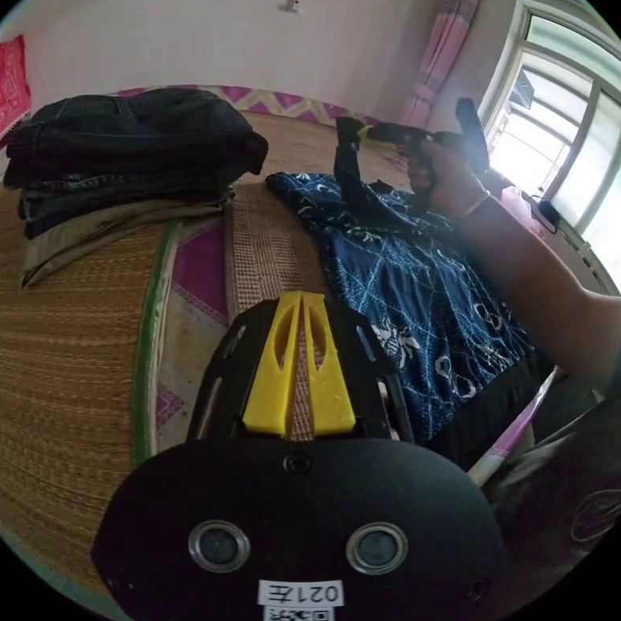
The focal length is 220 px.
Q: The point at (369, 485) is how far from the camera? Give it in millimetres. Leave out the unit.
A: 45
Q: the camera and the point at (134, 305) more than 400 millimeters apart? Answer yes or no.
A: no
Q: How far into the scene is the point at (427, 259), counting from the camera? Give it in millimetres. Leave out the unit.
A: 490
Q: Work out how far the point at (448, 404) is from the camera's viewpoint. Give it in millimetres. Leave out the unit.
A: 267
Q: Please tell me the depth of the point at (365, 303) as seen from the camera. Give it in millimetres. Leave out the unit.
A: 364
